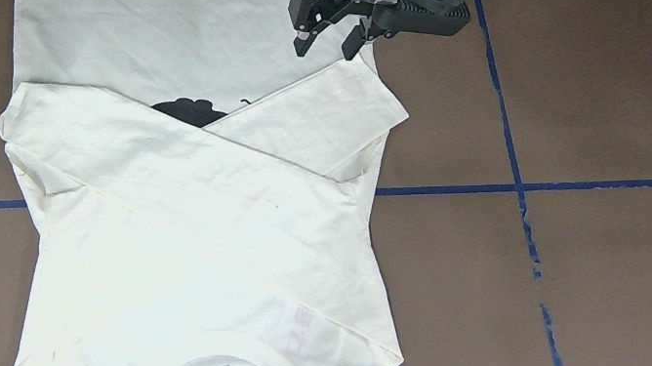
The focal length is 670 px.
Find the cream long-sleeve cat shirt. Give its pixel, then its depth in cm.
(196, 219), 81.6 cm
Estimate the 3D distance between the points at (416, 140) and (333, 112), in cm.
11.4
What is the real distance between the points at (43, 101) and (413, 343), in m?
0.54
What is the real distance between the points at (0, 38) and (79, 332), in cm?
41.0
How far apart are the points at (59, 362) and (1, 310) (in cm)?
9.2
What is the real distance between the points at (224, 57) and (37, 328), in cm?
40.8
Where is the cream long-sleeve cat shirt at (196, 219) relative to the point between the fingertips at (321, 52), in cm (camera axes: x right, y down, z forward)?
-14.3, 19.5, 7.9
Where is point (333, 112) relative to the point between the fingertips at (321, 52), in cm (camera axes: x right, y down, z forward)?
3.1, 6.7, 14.9
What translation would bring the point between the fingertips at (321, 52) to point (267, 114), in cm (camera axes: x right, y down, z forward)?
-5.5, 6.9, 14.1
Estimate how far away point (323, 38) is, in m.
0.93
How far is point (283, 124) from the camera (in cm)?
87.7
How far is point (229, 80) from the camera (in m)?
0.90
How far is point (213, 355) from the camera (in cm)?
75.2
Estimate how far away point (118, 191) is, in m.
0.82
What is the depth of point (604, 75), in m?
0.93
